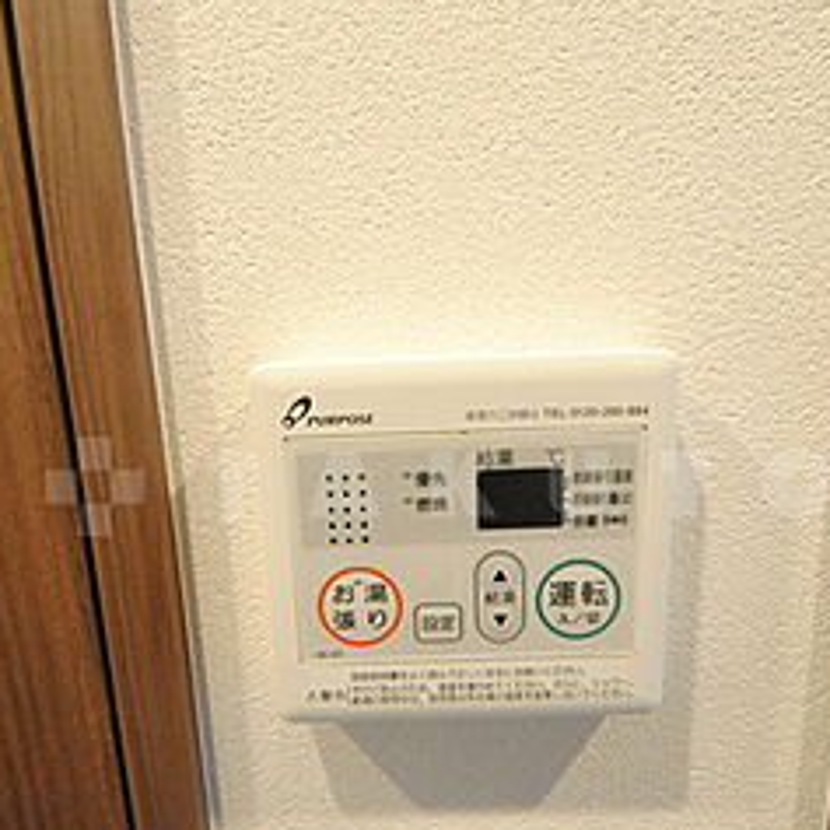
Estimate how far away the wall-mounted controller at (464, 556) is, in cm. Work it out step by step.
Opposite edges: (268, 535), (671, 535)
Real size ≈ 13.6 cm
Size in pixels = 671 - 268 = 403 px
Focal length ≈ 560 px
Depth = focal length · real size / size in pixels = 560 · 13.6 / 403 = 18.9 cm
